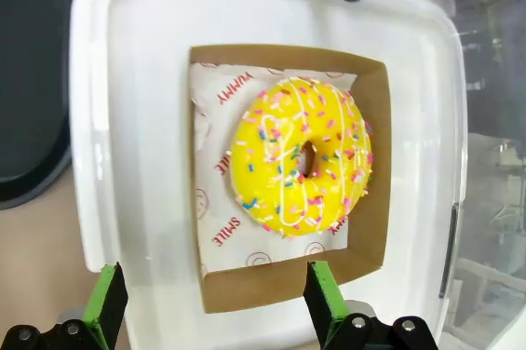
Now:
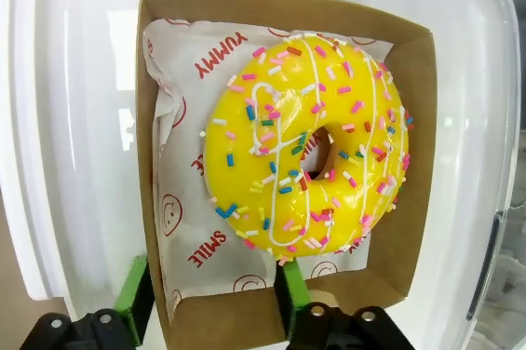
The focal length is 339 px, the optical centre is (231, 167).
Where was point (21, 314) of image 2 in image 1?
[71, 300]
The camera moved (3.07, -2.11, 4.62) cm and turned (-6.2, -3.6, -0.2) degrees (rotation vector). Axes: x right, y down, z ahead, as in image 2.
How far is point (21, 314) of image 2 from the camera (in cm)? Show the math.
Match in image 1: (71, 300)
Lens distortion: too large to triangulate
Estimated depth ≈ 15.6 cm
